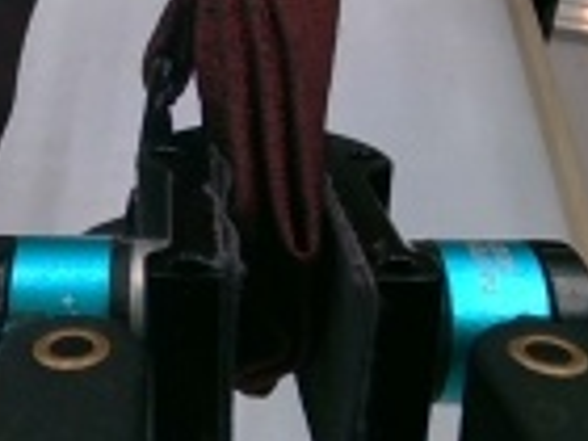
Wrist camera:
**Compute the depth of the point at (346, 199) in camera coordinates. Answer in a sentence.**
From where the picture was taken, the point at (346, 199) is about 0.094 metres away.

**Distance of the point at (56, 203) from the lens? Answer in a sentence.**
The distance from the camera to the point at (56, 203) is 0.263 metres.

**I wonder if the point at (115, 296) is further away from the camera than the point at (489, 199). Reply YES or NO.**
NO

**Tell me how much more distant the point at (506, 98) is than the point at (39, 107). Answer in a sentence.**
The difference in camera distance, the point at (506, 98) minus the point at (39, 107), is 0.052 metres.

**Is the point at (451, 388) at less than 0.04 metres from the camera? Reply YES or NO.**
NO

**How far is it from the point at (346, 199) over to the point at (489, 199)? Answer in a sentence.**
In the real scene, the point at (346, 199) and the point at (489, 199) are separated by 0.218 metres, point to point.

